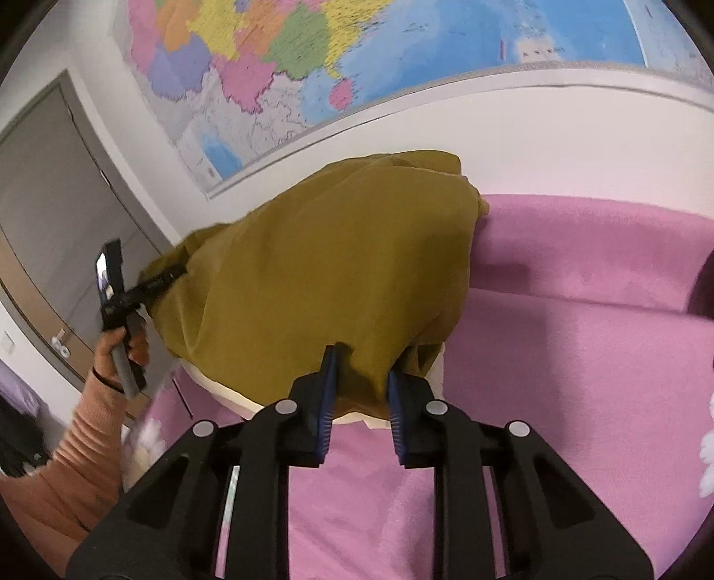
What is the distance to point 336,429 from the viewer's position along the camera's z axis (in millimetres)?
175

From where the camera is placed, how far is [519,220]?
208mm

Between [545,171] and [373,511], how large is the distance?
0.275 meters

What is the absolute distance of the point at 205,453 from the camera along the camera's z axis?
0.176 ft

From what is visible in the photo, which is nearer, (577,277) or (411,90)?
(577,277)

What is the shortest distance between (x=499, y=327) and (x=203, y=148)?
55.6 cm

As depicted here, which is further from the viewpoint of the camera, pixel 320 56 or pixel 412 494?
pixel 320 56

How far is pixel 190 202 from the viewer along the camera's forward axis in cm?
67.5

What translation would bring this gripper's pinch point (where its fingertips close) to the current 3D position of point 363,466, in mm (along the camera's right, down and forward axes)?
(2, 75, 19)

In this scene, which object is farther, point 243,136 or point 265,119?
point 243,136

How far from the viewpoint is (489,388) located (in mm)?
147

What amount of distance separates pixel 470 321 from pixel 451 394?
57mm

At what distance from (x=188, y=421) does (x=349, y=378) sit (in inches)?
10.37

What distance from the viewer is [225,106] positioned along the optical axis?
0.305m

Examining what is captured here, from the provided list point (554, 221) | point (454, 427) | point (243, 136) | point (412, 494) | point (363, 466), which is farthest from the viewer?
point (243, 136)

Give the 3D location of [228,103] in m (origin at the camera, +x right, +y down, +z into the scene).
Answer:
(-0.189, -0.268, 0.299)

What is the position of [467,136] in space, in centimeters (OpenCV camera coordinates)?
(9.2, -12.8, 19.4)

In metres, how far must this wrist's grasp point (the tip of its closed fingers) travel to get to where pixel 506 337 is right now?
0.105

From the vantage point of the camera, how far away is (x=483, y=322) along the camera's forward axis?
0.595ft

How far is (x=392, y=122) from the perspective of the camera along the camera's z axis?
0.223 metres

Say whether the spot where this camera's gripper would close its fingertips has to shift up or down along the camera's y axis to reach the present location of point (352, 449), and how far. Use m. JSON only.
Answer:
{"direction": "down", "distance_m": 0.069}

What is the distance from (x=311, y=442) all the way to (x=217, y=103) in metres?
0.450

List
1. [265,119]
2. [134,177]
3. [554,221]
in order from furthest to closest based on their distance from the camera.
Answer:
1. [134,177]
2. [265,119]
3. [554,221]

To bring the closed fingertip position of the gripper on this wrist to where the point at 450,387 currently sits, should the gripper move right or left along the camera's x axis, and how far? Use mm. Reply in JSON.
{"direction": "right", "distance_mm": 57}

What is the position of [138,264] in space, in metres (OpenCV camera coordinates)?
(-1.002, -0.110, 0.951)

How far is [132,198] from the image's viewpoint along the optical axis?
88.7cm
